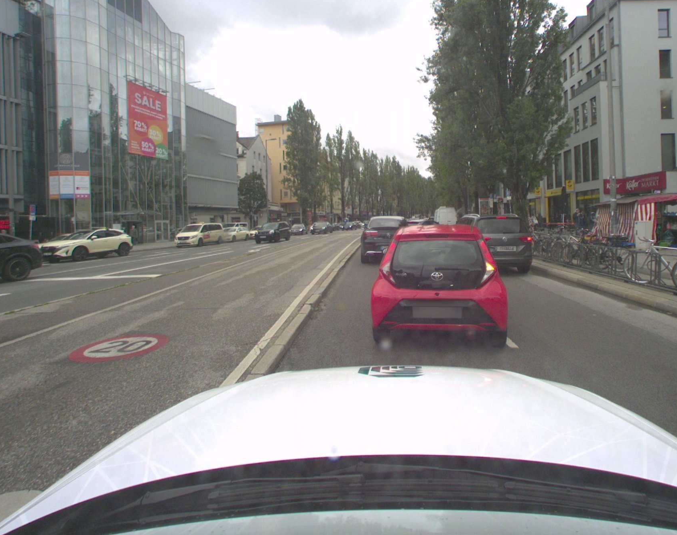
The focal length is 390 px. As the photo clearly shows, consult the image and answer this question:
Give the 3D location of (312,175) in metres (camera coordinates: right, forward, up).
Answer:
(-4.64, 74.07, 17.55)

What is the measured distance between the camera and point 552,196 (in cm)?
3786

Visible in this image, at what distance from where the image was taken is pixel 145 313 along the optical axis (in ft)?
22.8

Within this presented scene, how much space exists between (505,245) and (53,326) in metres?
9.06

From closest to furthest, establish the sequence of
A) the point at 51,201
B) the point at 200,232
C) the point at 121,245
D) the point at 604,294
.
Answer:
the point at 604,294
the point at 121,245
the point at 200,232
the point at 51,201

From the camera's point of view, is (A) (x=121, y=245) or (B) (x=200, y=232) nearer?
(A) (x=121, y=245)

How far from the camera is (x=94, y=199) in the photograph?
117 ft

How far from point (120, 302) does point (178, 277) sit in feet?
11.0

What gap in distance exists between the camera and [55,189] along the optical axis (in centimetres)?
3442

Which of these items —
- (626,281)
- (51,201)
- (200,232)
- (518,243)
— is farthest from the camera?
(51,201)

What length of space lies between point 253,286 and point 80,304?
304cm

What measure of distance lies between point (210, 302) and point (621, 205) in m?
17.9

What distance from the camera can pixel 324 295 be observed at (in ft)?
26.3

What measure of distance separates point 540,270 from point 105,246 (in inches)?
873

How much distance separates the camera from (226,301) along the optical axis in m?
7.45

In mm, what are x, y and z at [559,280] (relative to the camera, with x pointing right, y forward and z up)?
(5301, 8847, -319)

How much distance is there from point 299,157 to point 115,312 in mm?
68699

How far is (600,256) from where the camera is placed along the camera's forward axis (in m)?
9.79

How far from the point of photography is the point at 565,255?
10329 mm

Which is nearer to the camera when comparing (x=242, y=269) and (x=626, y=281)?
(x=626, y=281)

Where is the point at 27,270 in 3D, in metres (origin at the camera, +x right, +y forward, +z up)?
(-9.62, 13.65, 0.01)

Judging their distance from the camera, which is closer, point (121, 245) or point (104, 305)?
point (104, 305)

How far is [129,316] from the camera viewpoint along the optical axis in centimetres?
670
